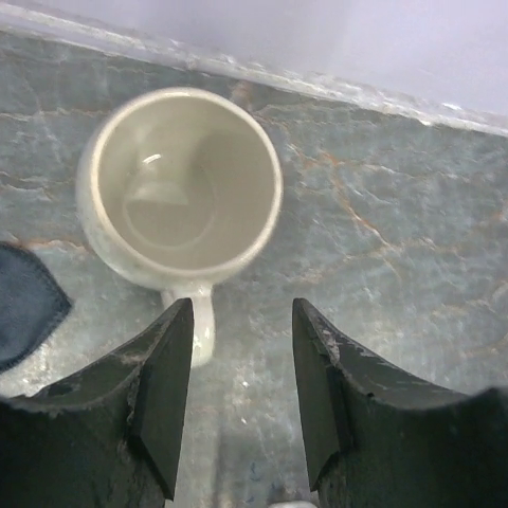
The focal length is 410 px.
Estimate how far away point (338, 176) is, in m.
0.282
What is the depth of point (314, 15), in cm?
23.0
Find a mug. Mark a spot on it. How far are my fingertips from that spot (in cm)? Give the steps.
Where the fingertips would meet: at (241, 306), depth ≈ 14.9 cm
Mug: at (181, 187), depth ≈ 25.0 cm
Ahead = object depth - fingertip depth = 25.0 - 14.9 = 10.1 cm
Right of the fingertips ≈ -3.8 cm
Down from the fingertips ≈ -5.9 cm
Straight-line distance = sqrt(ahead^2 + right^2 + down^2) = sqrt(10.1^2 + (-3.8)^2 + (-5.9)^2) = 12.3 cm
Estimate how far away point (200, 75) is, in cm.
25.3
